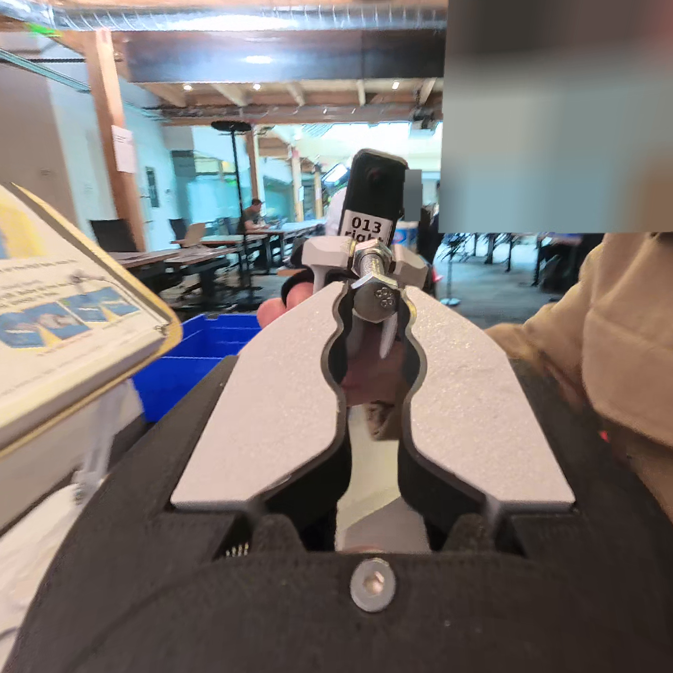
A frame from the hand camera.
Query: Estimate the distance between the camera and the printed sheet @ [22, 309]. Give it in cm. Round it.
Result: 31
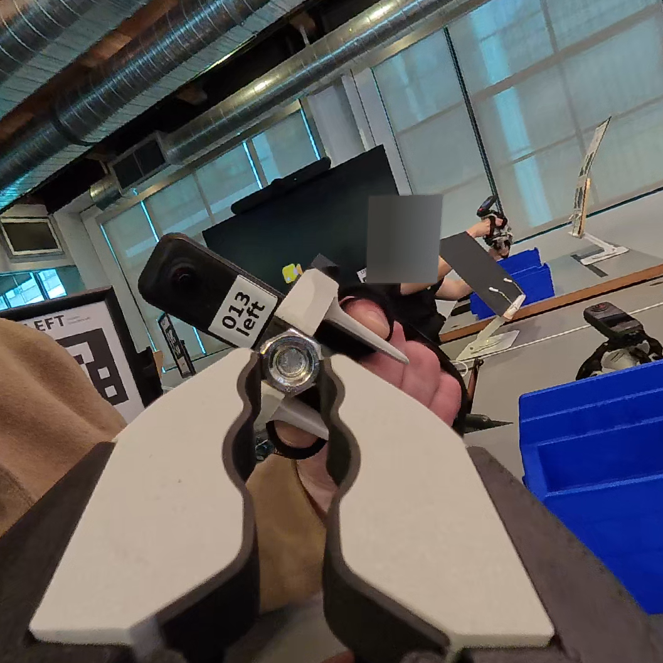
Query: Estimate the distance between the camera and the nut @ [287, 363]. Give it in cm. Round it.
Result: 14
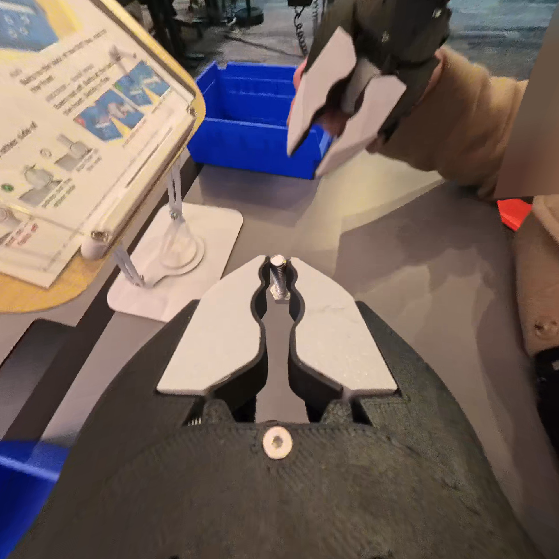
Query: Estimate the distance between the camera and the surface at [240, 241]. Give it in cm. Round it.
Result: 41
